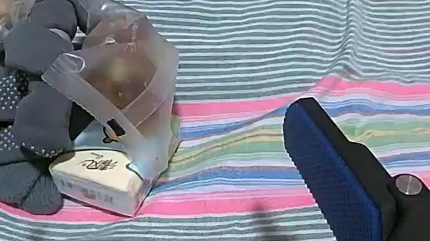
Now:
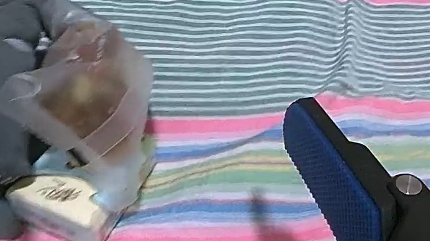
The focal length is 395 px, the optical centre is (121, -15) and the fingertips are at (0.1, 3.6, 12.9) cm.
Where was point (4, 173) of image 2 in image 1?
[48, 147]
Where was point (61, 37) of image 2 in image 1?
[96, 27]
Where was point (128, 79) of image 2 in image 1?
[157, 61]
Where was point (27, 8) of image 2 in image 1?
[65, 3]
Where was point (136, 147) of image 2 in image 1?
[166, 120]
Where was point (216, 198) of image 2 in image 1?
[237, 166]
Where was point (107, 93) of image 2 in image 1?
[140, 72]
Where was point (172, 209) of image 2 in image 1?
[198, 177]
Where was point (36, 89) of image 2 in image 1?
[81, 66]
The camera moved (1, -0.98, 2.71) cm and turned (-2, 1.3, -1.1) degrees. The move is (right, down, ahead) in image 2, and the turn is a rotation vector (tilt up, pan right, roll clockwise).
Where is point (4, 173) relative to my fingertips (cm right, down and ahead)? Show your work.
Same point in image 1: (48, 147)
Lens distortion: too large to triangulate
Estimated depth ≈ 14.9 cm
Right of the camera ≈ -5.0 cm
Down from the camera ≈ 8.0 cm
Offset = (right, down, depth) − fingertips = (-5.0, 8.0, 14.9) − (0.1, 3.6, 12.9) = (-5.1, 4.4, 2.0) cm
Would the fingertips close on that exact spot? no
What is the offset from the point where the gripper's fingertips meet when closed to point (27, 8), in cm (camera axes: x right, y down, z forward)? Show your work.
Same point in image 1: (65, 3)
Lens distortion: small
Corrected for the turn = (65, 3) rotated by (2, -1.3, 1.1) degrees = (56, -12)
Parallax in x = 56 − 27 = 29 px
Pixels from centre = 56 − 121 = -65 px
Depth = (focal length × move right − pixels from centre × move ahead) / parallax = (395 × 1 − (-65) × 2.71) / 29 = (395 − (-176.15)) / 29 = 571.15 / 29 = 19.7 cm
Right of the camera = (x − centre x) × depth / focal length = (27 − 121) × 19.7 / 395 = -4.7 cm
Down from the camera = (y − centre y) × depth / focal length = (8 − (-15)) × 19.7 / 395 = 1.1 cm
Offset = (right, down, depth) − fingertips = (-4.7, 1.1, 19.7) − (0.1, 3.6, 12.9) = (-4.8, -2.5, 6.8) cm
Would the fingertips close on that exact spot? no
